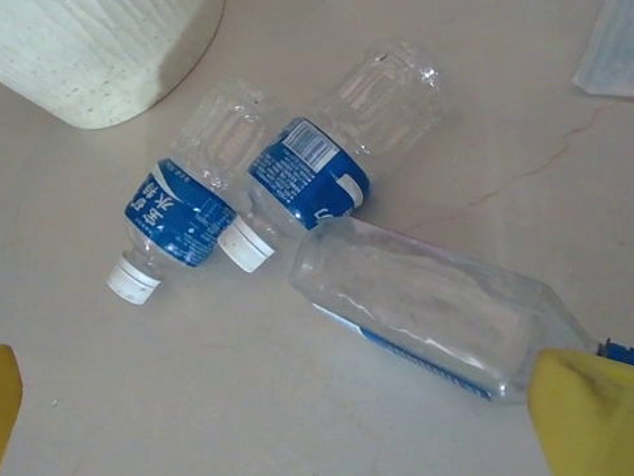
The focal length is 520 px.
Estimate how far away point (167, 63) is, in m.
0.445
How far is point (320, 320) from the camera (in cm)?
30.4
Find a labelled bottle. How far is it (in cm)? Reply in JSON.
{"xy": [178, 213], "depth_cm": 31.9}
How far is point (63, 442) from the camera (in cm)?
34.9
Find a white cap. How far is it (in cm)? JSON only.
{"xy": [238, 241], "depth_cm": 29.9}
